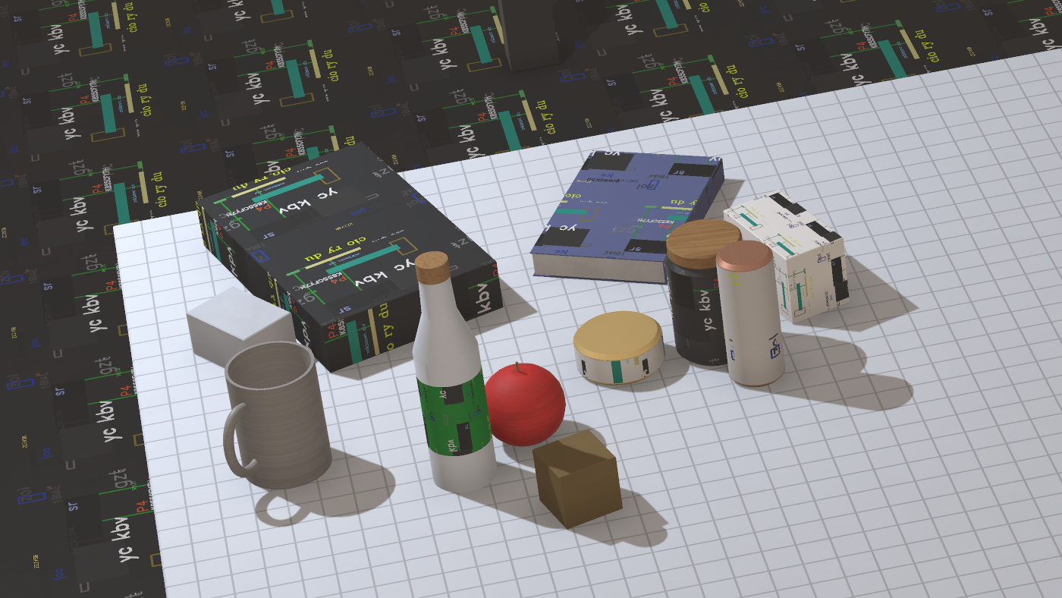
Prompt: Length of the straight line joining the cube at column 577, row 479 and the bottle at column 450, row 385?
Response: 14 cm

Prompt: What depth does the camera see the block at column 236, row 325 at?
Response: 393 cm

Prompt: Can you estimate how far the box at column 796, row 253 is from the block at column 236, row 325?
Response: 55 cm

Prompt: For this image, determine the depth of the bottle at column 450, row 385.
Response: 366 cm

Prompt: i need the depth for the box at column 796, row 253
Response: 386 cm

